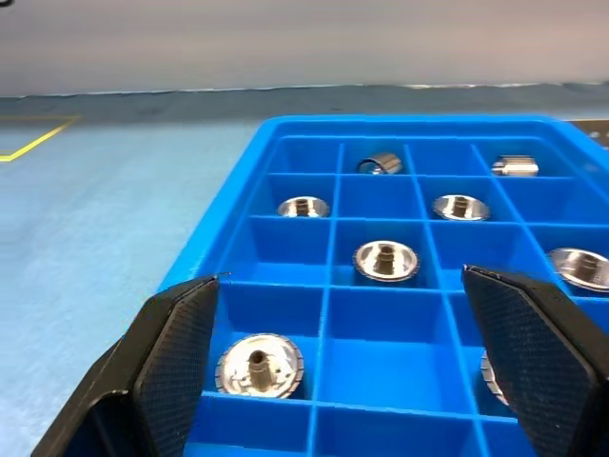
How big is the depth gap between the spot at [381, 74] and the spot at [173, 274]?
Options: 38.9cm | 59.9cm | 92.5cm | 142.6cm
38.9cm

Need depth of the spot at [483, 179] from the camera.
Options: 53.3cm | 25.3cm
25.3cm

Estimate the camera's range to the spot at [249, 368].
Options: 57.2cm | 23.2cm | 36.4cm | 14.8cm
14.8cm

checking depth order, the spot at [245, 196] or the spot at [215, 279] nearer the camera?
Options: the spot at [245, 196] | the spot at [215, 279]
the spot at [215, 279]

How much distance separates the camera from the spot at [362, 293]?
Options: 37.7cm | 17.3cm
17.3cm

